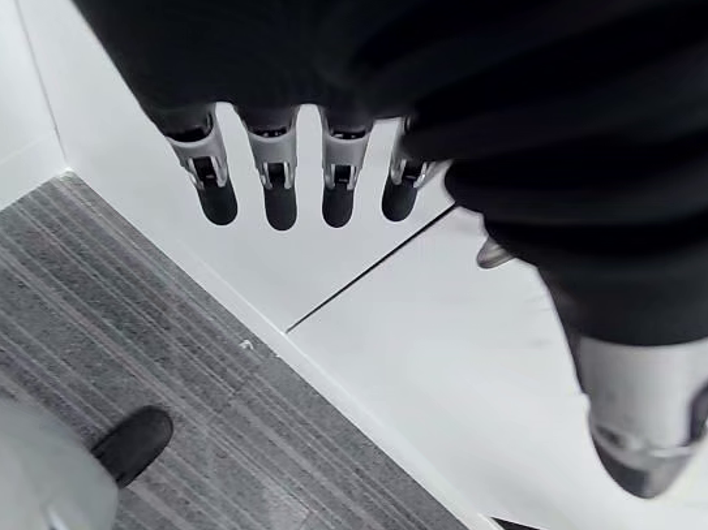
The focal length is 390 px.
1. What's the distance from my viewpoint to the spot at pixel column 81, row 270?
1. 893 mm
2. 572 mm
2
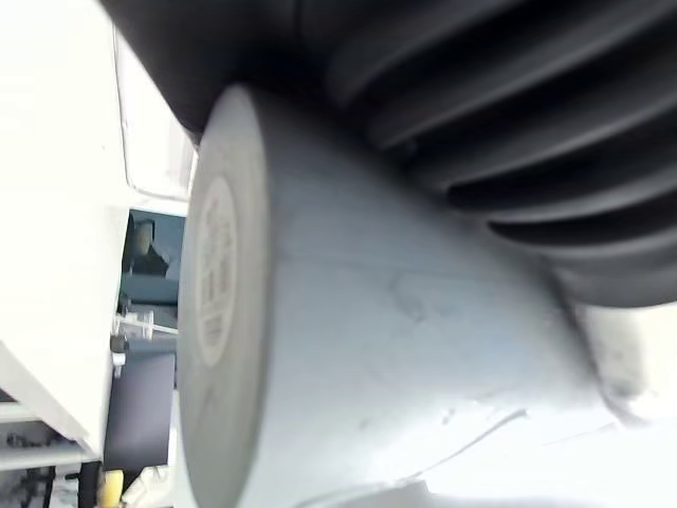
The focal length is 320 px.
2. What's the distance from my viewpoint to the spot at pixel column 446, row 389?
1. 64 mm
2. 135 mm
1
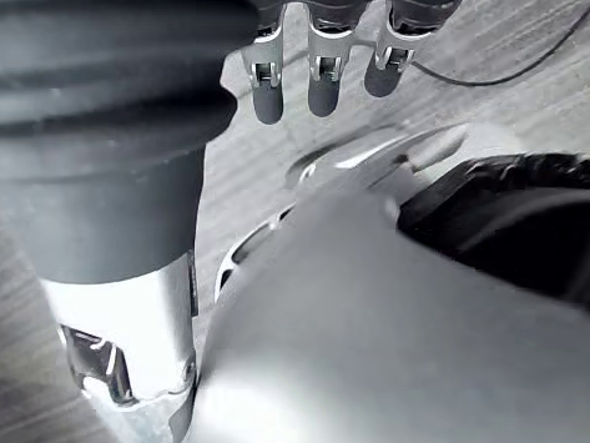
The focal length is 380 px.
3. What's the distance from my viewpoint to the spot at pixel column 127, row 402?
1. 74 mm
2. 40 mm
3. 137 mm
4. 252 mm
1
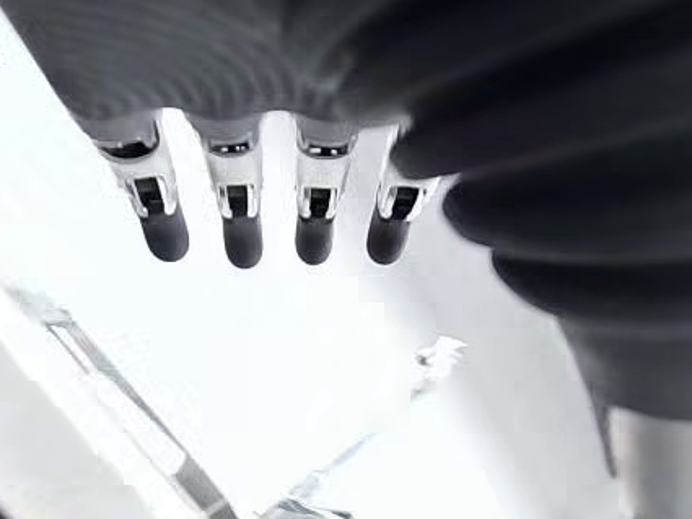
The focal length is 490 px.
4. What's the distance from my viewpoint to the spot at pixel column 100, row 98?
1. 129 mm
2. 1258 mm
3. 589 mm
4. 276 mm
1
